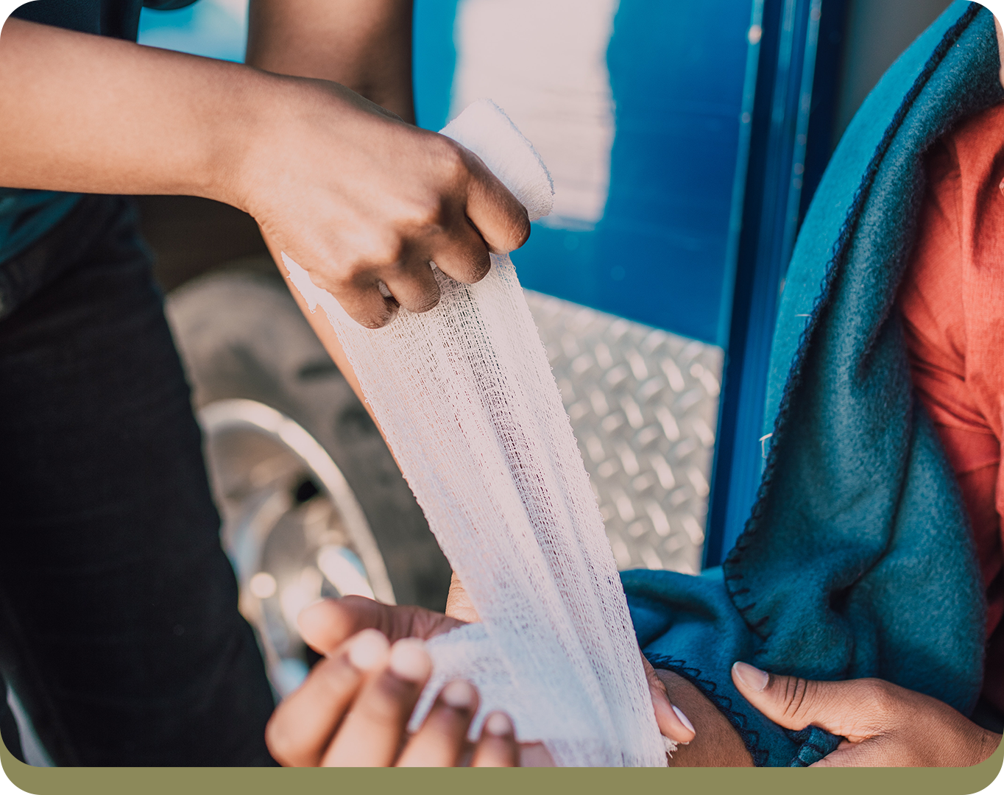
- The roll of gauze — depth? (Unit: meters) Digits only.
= 0.407
